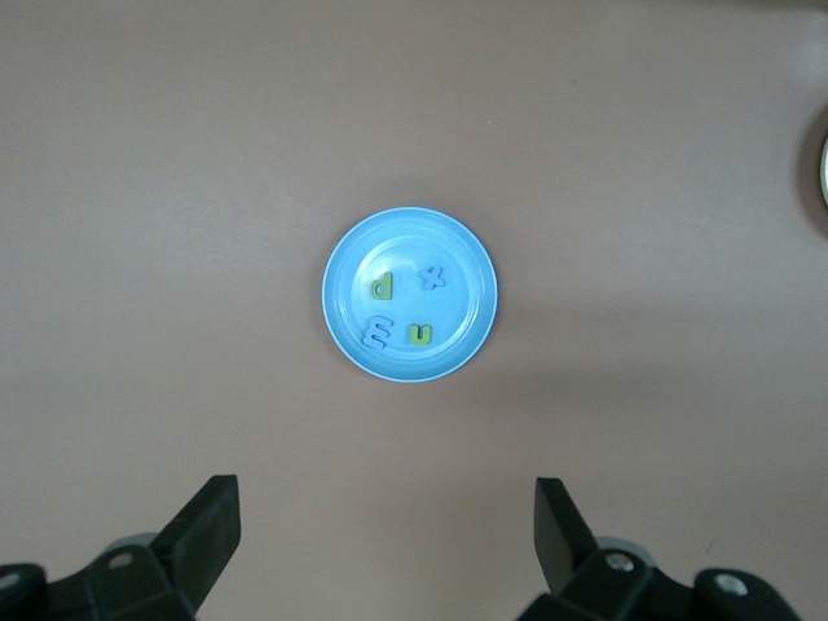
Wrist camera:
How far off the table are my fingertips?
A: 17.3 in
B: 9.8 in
A: 17.3 in

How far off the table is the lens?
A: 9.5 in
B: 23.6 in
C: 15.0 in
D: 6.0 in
B: 23.6 in

